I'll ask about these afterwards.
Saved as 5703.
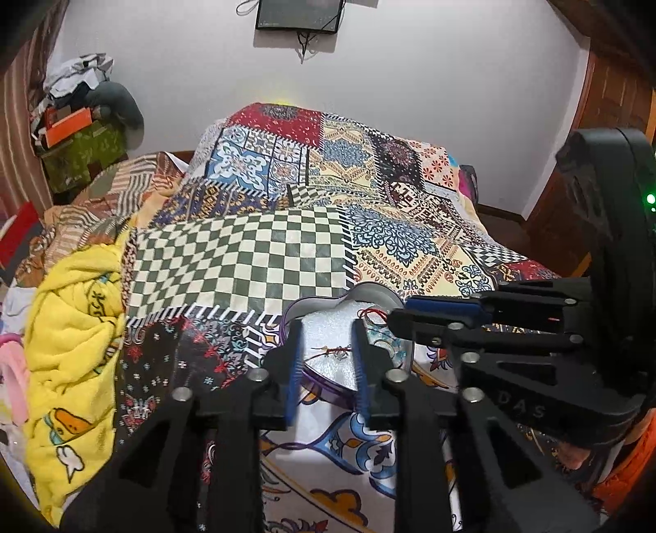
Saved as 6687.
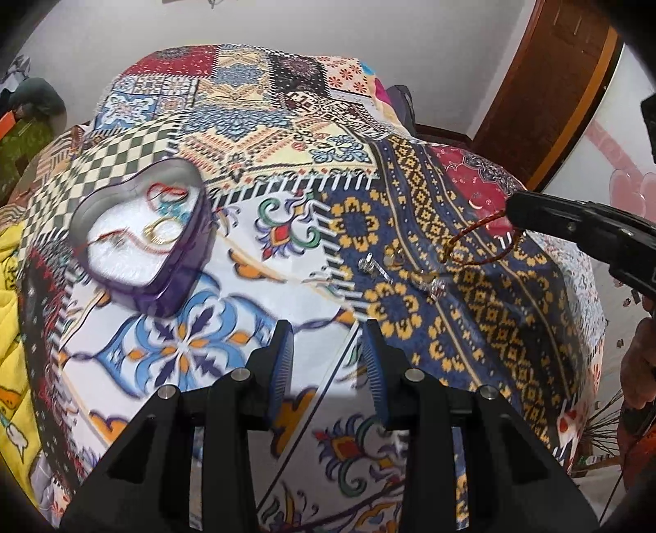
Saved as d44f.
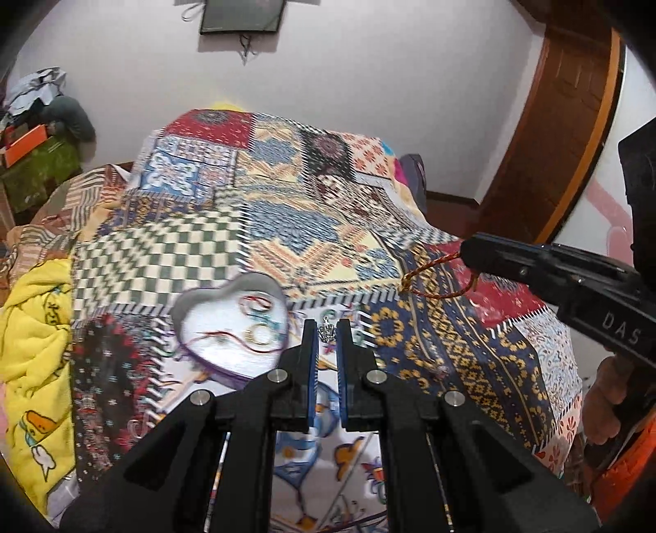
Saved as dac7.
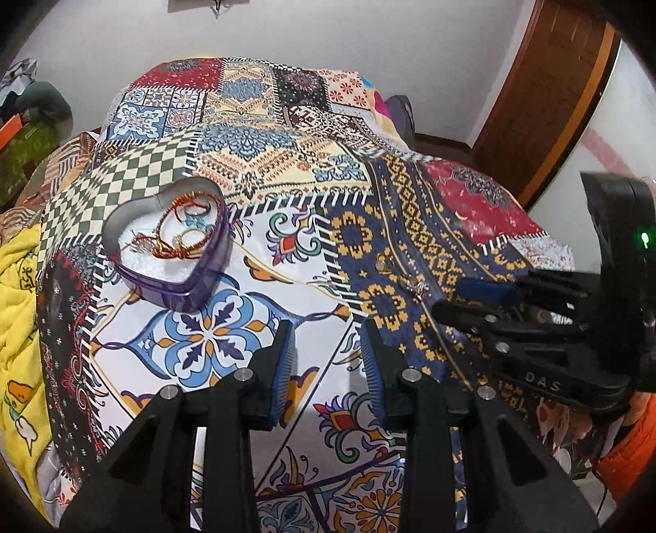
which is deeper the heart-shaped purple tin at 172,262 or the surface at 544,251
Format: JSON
{"value": "surface at 544,251"}
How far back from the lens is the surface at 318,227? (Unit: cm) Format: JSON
{"value_cm": 21.0}
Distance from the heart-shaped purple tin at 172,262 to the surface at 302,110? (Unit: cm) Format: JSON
{"value_cm": 51.3}
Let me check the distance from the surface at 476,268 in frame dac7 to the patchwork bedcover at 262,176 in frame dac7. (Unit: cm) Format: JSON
{"value_cm": 21.0}
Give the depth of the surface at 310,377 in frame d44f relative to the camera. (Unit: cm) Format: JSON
{"value_cm": 8.1}
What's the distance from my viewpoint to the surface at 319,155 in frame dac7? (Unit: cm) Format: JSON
{"value_cm": 25.8}
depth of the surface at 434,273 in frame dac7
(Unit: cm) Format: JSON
{"value_cm": 21.2}
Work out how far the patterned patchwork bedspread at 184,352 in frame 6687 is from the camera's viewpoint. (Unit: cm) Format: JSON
{"value_cm": 10.6}
